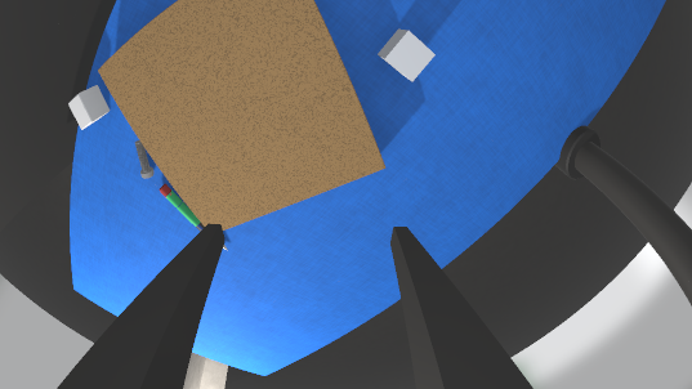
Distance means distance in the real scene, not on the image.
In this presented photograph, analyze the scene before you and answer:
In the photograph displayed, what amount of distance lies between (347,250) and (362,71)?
0.26 meters

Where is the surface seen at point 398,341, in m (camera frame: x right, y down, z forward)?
(0.487, 1.329, 2.304)

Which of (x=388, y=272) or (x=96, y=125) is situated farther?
(x=388, y=272)

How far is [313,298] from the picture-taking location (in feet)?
1.60

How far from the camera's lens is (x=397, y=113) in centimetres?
30.9

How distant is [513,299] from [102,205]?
280.0cm

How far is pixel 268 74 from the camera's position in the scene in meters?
0.24

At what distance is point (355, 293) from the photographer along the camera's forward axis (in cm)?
48.9

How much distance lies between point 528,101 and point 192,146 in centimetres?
41.5

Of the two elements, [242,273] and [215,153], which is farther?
[242,273]

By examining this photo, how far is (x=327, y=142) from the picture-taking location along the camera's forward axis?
28.4 centimetres

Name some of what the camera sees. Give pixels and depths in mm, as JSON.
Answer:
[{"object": "bolt", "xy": [144, 161], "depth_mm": 296}, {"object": "marker", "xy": [182, 208], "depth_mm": 342}, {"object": "cube", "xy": [406, 54], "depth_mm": 238}, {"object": "block", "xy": [88, 106], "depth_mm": 223}, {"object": "box", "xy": [244, 94], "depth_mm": 247}]

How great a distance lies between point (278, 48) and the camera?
0.23 m

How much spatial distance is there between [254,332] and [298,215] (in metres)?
0.36

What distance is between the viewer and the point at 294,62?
0.23 meters

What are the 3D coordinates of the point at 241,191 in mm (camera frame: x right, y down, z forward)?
(-118, -3, 308)

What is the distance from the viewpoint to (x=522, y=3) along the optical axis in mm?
235

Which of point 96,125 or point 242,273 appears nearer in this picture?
point 96,125
